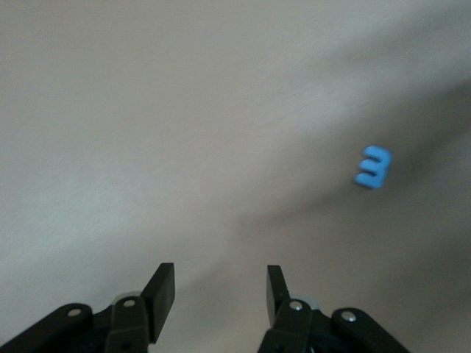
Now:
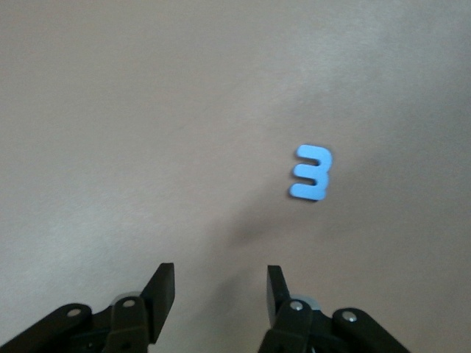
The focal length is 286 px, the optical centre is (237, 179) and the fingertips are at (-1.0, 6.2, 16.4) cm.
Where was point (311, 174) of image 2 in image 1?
[373, 168]
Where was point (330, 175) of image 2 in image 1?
[388, 169]
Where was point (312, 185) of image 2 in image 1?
[372, 176]
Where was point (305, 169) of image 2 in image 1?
[369, 164]
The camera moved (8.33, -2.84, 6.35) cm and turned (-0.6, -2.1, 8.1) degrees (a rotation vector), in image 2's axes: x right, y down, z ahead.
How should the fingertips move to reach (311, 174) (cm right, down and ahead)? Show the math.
In image 1: (373, 168)
Lens distortion: small
Corrected for the turn = (373, 168) rotated by (0.6, 2.1, -8.1) degrees = (383, 145)
Parallax in x = 383 - 311 = 72 px
Pixels from centre = 383 - 237 = 146 px
Depth = (focal length * move right - pixels from centre * move ahead) / parallax = (286 * 8.33 - 146 * 6.35) / 72 = (2382.38 - 927.1) / 72 = 1455.28 / 72 = 20.2 cm
Right of the camera = (x - centre x) * depth / focal length = (311 - 237) * 20.2 / 286 = 5.2 cm
Down from the camera = (y - centre y) * depth / focal length = (174 - 179) * 20.2 / 286 = -0.4 cm
Offset = (right, down, depth) - fingertips = (5.2, -0.4, 20.2) - (-1.0, 6.2, 16.4) = (6.2, -6.6, 3.8) cm
Between the fingers? no
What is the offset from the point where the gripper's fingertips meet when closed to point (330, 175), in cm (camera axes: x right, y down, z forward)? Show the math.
In image 1: (388, 169)
Lens distortion: small
Corrected for the turn = (388, 169) rotated by (0.6, 2.1, -8.1) degrees = (399, 143)
Parallax in x = 399 - 330 = 69 px
Pixels from centre = 399 - 237 = 162 px
Depth = (focal length * move right - pixels from centre * move ahead) / parallax = (286 * 8.33 - 162 * 6.35) / 69 = (2382.38 - 1028.7) / 69 = 1353.68 / 69 = 19.6 cm
Right of the camera = (x - centre x) * depth / focal length = (330 - 237) * 19.6 / 286 = 6.4 cm
Down from the camera = (y - centre y) * depth / focal length = (175 - 179) * 19.6 / 286 = -0.3 cm
Offset = (right, down, depth) - fingertips = (6.4, -0.3, 19.6) - (-1.0, 6.2, 16.4) = (7.4, -6.5, 3.2) cm
Between the fingers? no
